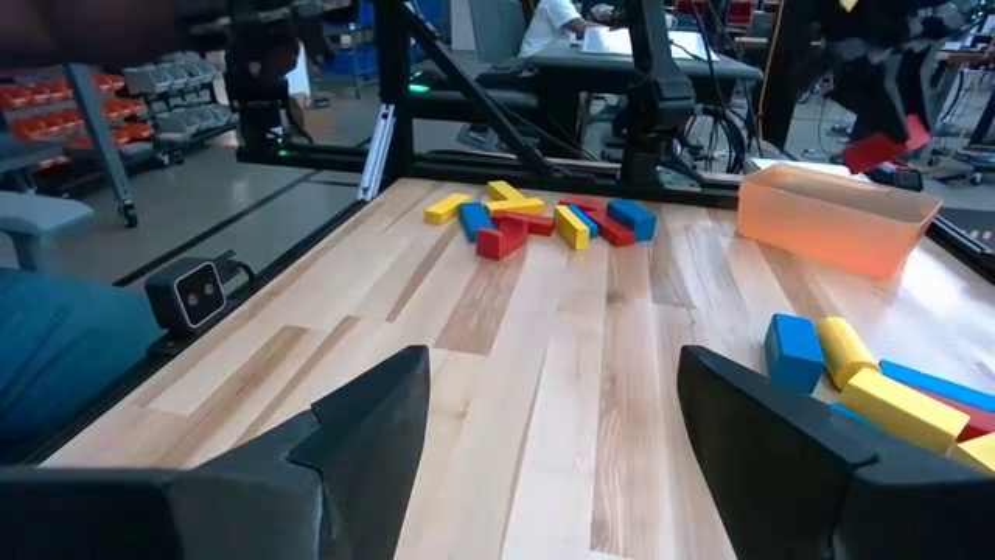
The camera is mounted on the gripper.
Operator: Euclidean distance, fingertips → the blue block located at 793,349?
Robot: 31.9 cm
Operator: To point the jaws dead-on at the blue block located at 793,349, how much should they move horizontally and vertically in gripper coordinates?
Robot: right: 19.5 cm, down: 11.5 cm
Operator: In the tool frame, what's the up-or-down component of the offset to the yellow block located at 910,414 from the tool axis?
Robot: down: 13.2 cm
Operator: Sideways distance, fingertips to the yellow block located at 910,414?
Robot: right: 24.3 cm
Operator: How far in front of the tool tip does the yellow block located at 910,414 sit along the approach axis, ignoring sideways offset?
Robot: 17.0 cm
